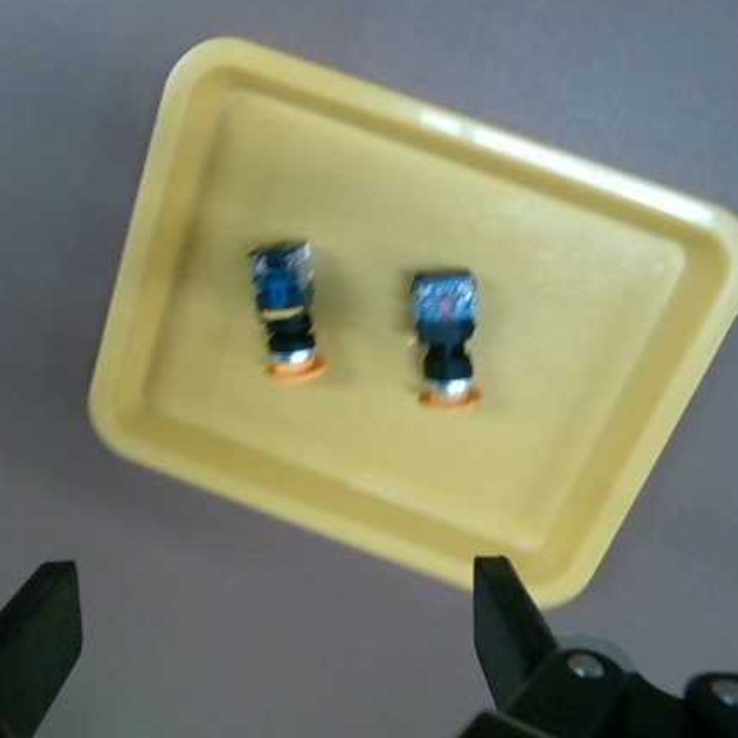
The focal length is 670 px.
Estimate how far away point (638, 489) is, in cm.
38.9
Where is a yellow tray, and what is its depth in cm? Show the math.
Position in the image: (615, 278)
Edge pixels: (130, 232), (672, 425)
Size in the image = sqrt((672 - 130)**2 + (425 - 232)**2) = 575 px
Physical size ~ 32.9 cm
Distance = focal length * physical size / size in the image = 670 * 32.9 / 575 = 38.3 cm
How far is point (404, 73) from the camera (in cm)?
37.3
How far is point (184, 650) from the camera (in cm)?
50.2
